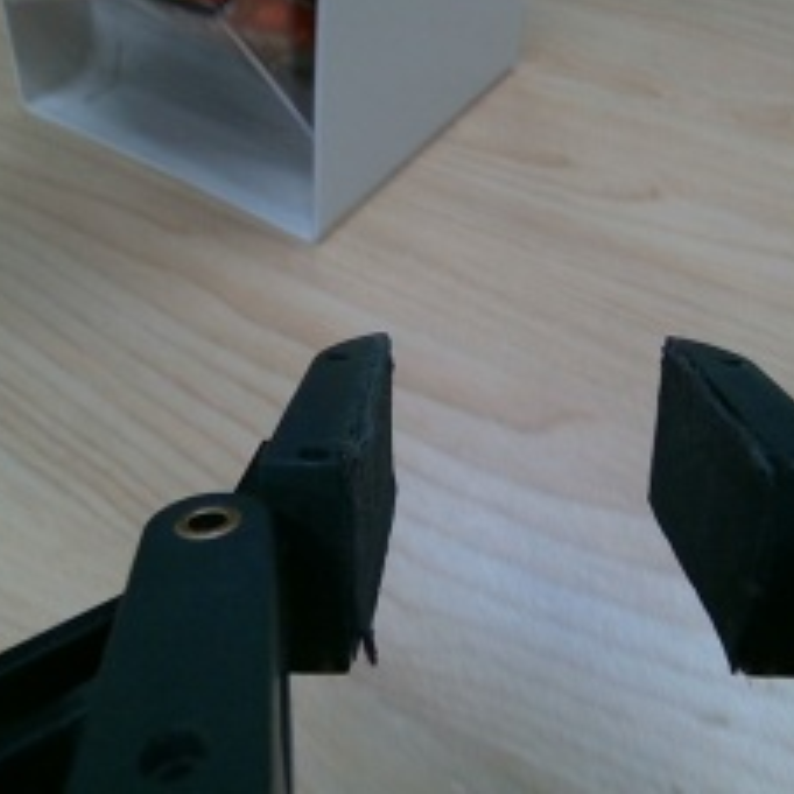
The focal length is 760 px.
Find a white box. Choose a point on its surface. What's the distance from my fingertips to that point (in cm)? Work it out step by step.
Where the fingertips would meet: pixel (524, 418), depth ≈ 11.2 cm
White box: pixel (141, 75), depth ≈ 28.8 cm
Forward = object depth - fingertip depth = 28.8 - 11.2 = 17.6 cm
Right of the fingertips ≈ -13.1 cm
Down from the fingertips ≈ -12.0 cm
Straight-line distance = √(forward² + right² + down²) = √(17.6² + (-13.1)² + (-12.0)²) = 25.0 cm
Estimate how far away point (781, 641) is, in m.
0.078
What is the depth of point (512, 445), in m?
0.190
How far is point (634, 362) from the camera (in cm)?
20.8
